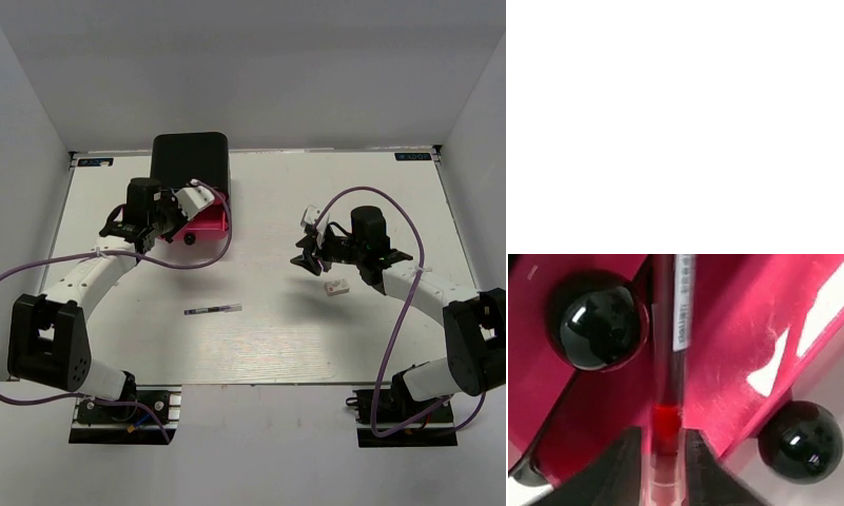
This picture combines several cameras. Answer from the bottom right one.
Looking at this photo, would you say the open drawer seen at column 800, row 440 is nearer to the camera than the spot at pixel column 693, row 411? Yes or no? Yes.
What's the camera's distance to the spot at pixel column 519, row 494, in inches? 14.1
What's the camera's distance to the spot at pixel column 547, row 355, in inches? 6.2
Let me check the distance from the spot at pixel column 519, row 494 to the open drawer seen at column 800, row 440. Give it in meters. 0.258
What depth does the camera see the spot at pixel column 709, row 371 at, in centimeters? 20.0
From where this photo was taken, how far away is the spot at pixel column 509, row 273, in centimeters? 12.4
